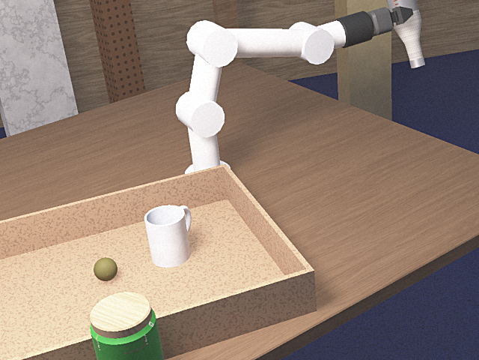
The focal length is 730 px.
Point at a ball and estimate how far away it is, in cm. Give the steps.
Location: (105, 269)
Opposite edges: (93, 269), (117, 269)
Span in pixels = 117 - 93 = 24 px
Real span ≈ 3.8 cm
Depth = focal length × real span / span in pixels = 730 × 3.8 / 24 = 115.6 cm
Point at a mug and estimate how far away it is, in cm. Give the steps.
Location: (168, 236)
Opposite edges: (168, 205), (168, 267)
Span in pixels = 267 - 205 = 62 px
Real span ≈ 10.7 cm
Depth = focal length × real span / span in pixels = 730 × 10.7 / 62 = 126.0 cm
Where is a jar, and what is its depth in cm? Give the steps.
Location: (125, 328)
Opposite edges: (90, 325), (157, 325)
Span in pixels = 157 - 90 = 67 px
Real span ≈ 8.3 cm
Depth = focal length × real span / span in pixels = 730 × 8.3 / 67 = 90.4 cm
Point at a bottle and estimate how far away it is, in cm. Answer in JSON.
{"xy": [409, 31], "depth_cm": 153.6}
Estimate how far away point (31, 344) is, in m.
1.096
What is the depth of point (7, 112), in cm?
299.8
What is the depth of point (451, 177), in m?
1.422
